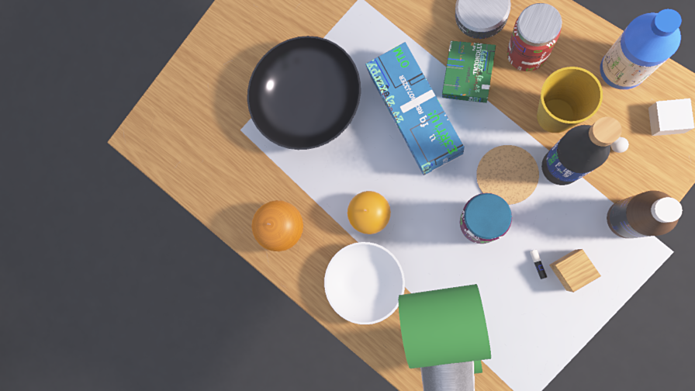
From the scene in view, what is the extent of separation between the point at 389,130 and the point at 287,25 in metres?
0.27

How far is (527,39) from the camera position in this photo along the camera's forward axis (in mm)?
734

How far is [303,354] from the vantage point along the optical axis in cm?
168.2

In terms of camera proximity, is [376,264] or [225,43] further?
[225,43]

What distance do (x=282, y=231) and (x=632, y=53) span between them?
1.800ft

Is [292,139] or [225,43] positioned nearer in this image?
[292,139]

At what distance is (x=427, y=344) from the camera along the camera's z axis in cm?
42.4

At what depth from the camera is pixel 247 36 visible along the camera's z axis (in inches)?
36.79

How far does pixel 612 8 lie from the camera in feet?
5.38

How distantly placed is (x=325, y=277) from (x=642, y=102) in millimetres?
555

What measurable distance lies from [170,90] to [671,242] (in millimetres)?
1427

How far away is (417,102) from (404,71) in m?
0.05

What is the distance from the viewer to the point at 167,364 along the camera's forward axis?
176.0 cm

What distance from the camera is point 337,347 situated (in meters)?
1.67

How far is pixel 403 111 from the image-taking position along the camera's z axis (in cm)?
80.4

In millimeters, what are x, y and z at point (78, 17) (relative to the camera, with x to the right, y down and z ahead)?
(-1018, -674, 1990)

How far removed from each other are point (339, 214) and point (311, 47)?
11.10 inches

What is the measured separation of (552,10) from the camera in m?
0.73

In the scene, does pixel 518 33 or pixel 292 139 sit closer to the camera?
pixel 518 33

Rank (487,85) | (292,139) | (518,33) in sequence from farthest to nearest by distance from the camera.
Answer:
(292,139) > (487,85) > (518,33)

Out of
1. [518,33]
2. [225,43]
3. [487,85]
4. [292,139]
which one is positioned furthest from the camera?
[225,43]

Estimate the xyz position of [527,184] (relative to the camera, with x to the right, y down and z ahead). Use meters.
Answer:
(0.278, -0.017, 0.813)

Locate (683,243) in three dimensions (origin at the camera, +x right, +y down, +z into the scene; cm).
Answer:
(97.4, 13.8, 152.3)
